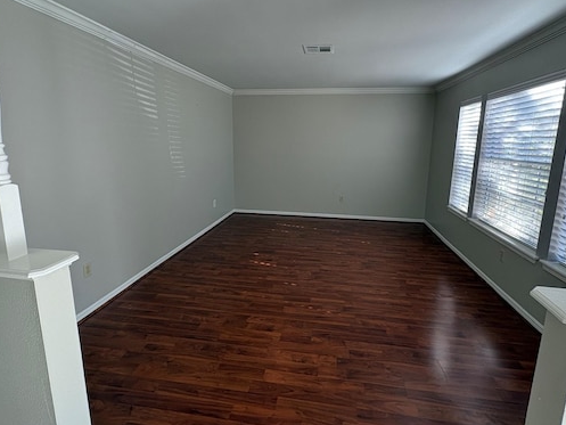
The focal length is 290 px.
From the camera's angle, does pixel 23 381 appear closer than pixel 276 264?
Yes

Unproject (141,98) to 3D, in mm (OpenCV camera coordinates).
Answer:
(-1407, -1155, 2897)

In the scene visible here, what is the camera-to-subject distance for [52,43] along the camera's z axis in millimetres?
2010

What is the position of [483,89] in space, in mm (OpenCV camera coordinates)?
(2252, -1387, 3063)

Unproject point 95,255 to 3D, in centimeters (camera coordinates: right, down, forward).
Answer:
(-158, 35, 258)

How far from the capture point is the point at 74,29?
7.03ft

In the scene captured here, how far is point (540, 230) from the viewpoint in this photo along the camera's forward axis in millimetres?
2230

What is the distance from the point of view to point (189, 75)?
3745 mm

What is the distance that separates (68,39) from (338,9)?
1970 millimetres

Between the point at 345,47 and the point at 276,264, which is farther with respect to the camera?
the point at 276,264

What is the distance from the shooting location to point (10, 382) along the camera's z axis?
1109 mm

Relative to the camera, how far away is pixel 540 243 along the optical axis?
88.1 inches

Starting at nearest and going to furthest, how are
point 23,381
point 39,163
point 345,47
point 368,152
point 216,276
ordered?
point 23,381, point 39,163, point 345,47, point 216,276, point 368,152

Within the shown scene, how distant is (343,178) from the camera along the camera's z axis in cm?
523

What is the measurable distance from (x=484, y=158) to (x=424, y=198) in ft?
6.45

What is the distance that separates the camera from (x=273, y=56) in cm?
304

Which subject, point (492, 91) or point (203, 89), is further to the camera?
point (203, 89)

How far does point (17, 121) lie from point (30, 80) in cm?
29

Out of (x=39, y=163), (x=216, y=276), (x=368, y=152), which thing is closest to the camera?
(x=39, y=163)

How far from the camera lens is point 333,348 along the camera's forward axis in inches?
83.2

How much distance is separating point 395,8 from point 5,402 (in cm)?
278

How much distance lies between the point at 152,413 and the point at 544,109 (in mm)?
3425

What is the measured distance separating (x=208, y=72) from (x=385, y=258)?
3.37m
